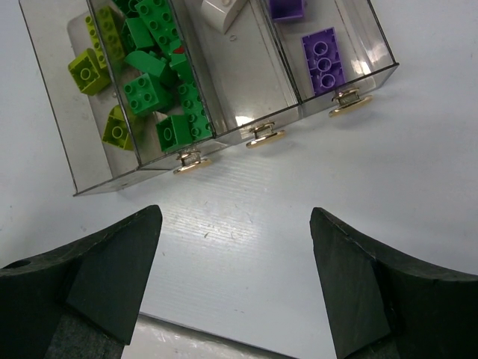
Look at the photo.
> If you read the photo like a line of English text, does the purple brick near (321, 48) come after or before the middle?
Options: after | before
after
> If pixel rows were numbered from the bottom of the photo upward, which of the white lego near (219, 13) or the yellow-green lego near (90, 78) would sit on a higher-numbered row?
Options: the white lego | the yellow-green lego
the white lego
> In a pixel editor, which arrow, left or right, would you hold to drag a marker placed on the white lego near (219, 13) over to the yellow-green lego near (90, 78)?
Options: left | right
left
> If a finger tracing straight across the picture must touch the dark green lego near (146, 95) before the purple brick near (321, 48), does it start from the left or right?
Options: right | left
left
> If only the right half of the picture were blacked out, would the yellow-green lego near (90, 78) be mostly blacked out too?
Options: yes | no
no
